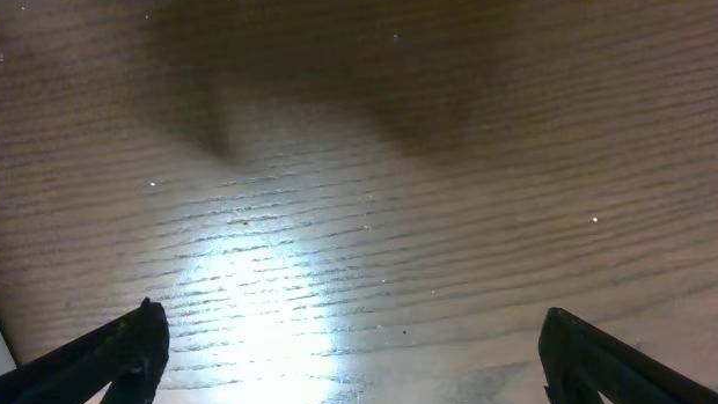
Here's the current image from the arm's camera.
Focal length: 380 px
* **the spot at pixel (53, 196) z distance from camera:** 139mm.
* **nearer to lens (the spot at pixel (234, 367) / the spot at pixel (92, 226)):** The spot at pixel (92, 226).
* **the spot at pixel (372, 110) vs the spot at pixel (88, 372) nearer camera:** The spot at pixel (88, 372).
* **true distance the spot at pixel (372, 110) to the spot at pixel (53, 196):** 125mm.
* **the spot at pixel (85, 314) ↔ the spot at pixel (653, 245) distance:** 245mm.
